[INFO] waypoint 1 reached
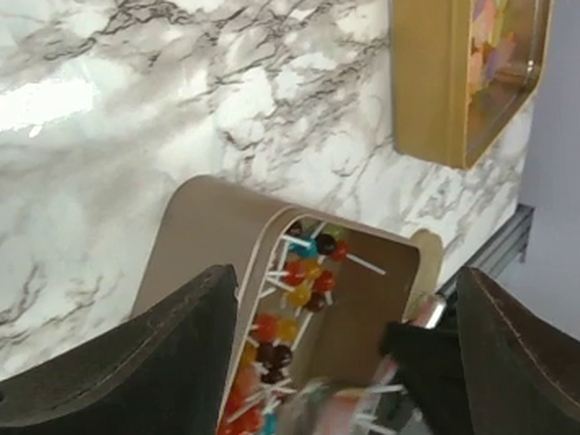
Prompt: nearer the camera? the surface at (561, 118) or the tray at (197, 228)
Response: the tray at (197, 228)

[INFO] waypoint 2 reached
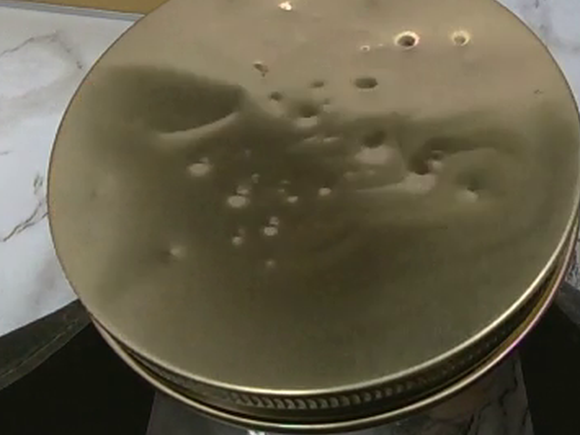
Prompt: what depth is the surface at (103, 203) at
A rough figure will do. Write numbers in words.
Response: four inches

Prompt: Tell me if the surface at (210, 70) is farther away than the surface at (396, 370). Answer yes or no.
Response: yes

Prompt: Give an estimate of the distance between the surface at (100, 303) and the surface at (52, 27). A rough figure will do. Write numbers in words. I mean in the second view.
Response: six inches

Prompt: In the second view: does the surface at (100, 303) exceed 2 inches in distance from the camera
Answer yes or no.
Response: yes

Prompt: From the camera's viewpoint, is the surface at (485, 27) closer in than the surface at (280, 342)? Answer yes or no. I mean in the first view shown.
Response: no

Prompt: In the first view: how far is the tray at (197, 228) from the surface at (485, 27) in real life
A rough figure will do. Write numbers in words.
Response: fourteen inches

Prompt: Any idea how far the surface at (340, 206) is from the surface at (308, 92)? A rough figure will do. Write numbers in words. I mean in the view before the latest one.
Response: four inches

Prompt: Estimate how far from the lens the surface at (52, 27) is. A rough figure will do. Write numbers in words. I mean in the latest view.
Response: eight inches

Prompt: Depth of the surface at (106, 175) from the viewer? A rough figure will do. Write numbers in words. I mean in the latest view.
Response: four inches

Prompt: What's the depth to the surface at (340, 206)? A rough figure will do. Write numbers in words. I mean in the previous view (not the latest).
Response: seventeen inches

